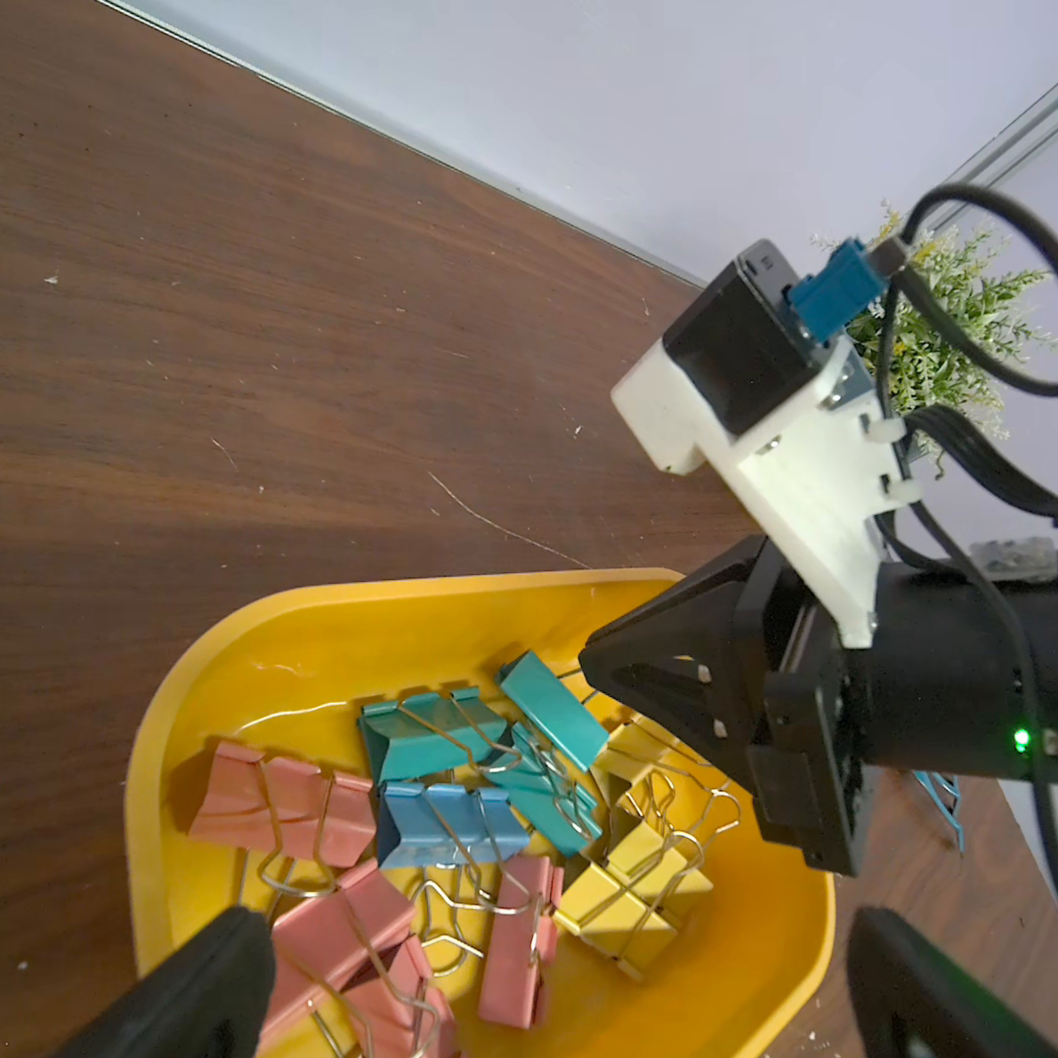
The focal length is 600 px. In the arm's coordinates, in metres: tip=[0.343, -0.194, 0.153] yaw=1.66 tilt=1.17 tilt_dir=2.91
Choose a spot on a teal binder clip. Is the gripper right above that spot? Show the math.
Teal binder clip: at (428, 731)
Spot straight below the gripper: (306, 963)
Error right in the picture ≈ 0.027 m
Error up in the picture ≈ 0.069 m
Picture right, in the arm's axes = (cos(yaw), sin(yaw)) = (cos(1.66), sin(1.66)) = (-0.089, 0.996)
Picture up, in the arm's axes = (-sin(yaw), cos(yaw)) = (-0.996, -0.089)
Move = error right × picture right + error up × picture up = 0.027 × (-0.089, 0.996) + 0.069 × (-0.996, -0.089) = (-0.071, 0.021) m
Goal = tip + move = (0.343, -0.194) + (-0.071, 0.021) = (0.272, -0.173) m
Length of the move = √((-0.071)² + 0.021²) = 0.074 m
Lined up (within 0.02 m)? 0.074 ≥ 0.02, so no
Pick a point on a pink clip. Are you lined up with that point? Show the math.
Pink clip: at (232, 820)
Spot straight below the gripper: (306, 963)
Error right in the picture ≈ -0.029 m
Error up in the picture ≈ 0.034 m
Picture right, in the arm's axes = (cos(yaw), sin(yaw)) = (cos(1.66), sin(1.66)) = (-0.089, 0.996)
Picture up, in the arm's axes = (-sin(yaw), cos(yaw)) = (-0.996, -0.089)
Move = error right × picture right + error up × picture up = -0.029 × (-0.089, 0.996) + 0.034 × (-0.996, -0.089) = (-0.031, -0.032) m
Goal = tip + move = (0.343, -0.194) + (-0.031, -0.032) = (0.312, -0.226) m
Length of the move = √((-0.031)² + (-0.032)²) = 0.045 m
Lined up (within 0.02 m)? 0.045 ≥ 0.02, so no
